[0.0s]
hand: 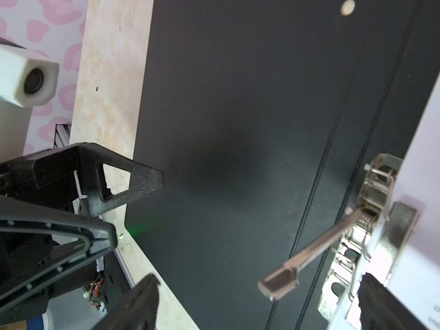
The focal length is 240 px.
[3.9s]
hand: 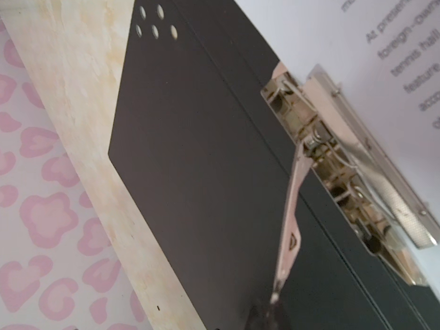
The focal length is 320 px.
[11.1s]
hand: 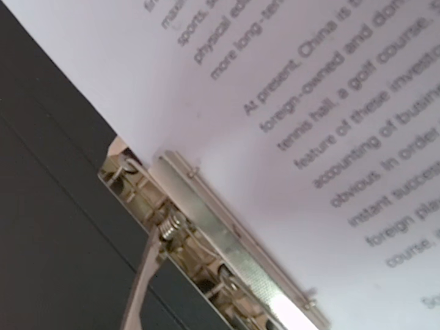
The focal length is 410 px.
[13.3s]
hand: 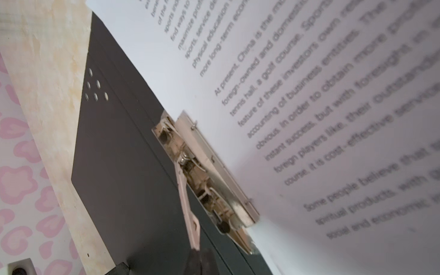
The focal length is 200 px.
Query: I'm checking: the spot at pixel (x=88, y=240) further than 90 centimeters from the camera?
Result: no
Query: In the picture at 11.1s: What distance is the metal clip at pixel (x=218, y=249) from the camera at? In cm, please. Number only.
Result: 13.1
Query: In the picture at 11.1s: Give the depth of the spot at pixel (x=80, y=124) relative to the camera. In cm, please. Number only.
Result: 13.7
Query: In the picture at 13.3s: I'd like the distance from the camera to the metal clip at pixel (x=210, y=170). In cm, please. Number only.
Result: 11.1
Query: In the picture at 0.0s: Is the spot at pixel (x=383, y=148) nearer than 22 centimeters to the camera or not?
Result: yes
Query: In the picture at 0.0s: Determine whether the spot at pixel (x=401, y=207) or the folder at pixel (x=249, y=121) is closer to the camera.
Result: spot at pixel (x=401, y=207)
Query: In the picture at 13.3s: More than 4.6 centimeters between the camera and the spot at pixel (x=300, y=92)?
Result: yes
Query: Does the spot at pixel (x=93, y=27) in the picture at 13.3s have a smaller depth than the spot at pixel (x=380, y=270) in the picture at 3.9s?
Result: no
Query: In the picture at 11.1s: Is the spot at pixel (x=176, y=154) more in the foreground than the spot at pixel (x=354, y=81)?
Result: no
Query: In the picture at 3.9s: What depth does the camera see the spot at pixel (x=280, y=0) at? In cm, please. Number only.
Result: 11.3
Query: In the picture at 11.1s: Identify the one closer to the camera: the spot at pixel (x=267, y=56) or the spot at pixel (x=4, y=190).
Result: spot at pixel (x=267, y=56)
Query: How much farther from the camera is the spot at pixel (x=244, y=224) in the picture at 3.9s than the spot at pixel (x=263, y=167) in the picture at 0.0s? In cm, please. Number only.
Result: 3.2
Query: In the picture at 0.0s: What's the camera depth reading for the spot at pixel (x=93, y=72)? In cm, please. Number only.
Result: 41.1
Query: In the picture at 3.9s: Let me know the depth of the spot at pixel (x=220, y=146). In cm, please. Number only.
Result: 18.8
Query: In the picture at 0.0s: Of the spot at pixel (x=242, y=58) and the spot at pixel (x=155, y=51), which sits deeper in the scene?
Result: spot at pixel (x=155, y=51)
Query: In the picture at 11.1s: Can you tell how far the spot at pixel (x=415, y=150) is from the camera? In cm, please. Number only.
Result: 10.6
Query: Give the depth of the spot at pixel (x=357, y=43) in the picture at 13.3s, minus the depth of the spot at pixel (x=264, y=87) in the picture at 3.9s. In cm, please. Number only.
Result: -6.8
